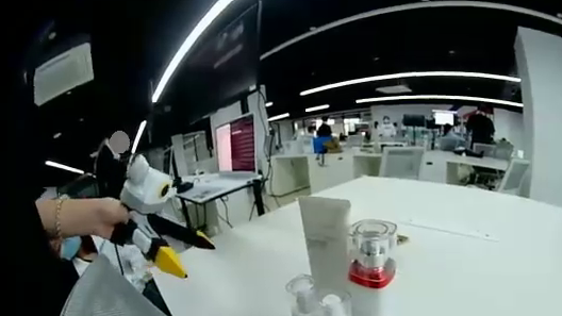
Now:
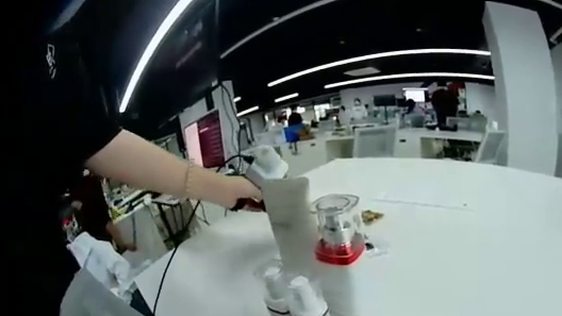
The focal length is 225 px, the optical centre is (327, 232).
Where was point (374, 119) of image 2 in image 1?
[402, 138]
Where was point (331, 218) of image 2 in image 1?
[368, 243]
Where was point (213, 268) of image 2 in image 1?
[234, 272]
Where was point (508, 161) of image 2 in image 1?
[530, 192]
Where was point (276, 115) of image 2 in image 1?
[305, 124]
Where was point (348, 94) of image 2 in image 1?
[379, 110]
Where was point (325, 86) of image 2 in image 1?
[356, 101]
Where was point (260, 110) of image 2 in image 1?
[290, 117]
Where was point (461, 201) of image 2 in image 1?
[483, 231]
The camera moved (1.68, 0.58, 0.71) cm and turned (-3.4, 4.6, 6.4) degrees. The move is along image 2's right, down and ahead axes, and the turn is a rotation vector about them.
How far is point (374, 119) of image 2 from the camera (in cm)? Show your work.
Match in image 1: (402, 138)
Lens distortion: too large to triangulate
Depth by eye ≈ 503.8 cm
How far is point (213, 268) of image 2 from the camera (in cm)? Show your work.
Match in image 1: (234, 272)
Lens distortion: too large to triangulate
Depth by eye ≈ 43.5 cm
